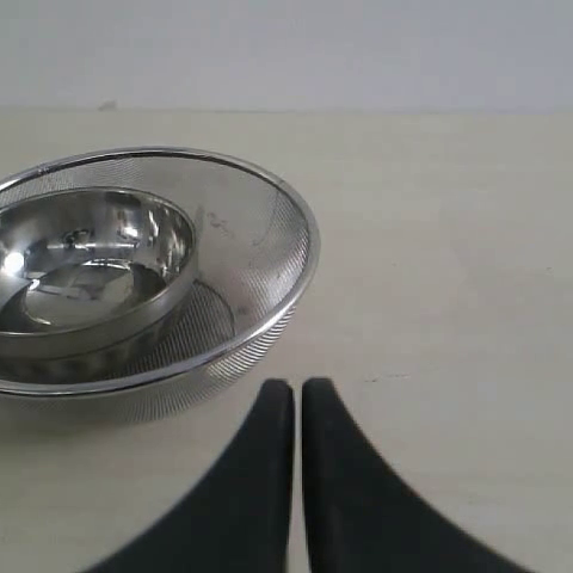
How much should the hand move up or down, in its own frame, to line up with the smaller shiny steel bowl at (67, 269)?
down 0.05 meters
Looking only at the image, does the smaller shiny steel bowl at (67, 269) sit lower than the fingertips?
no
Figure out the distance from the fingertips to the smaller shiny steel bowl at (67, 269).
0.25 meters
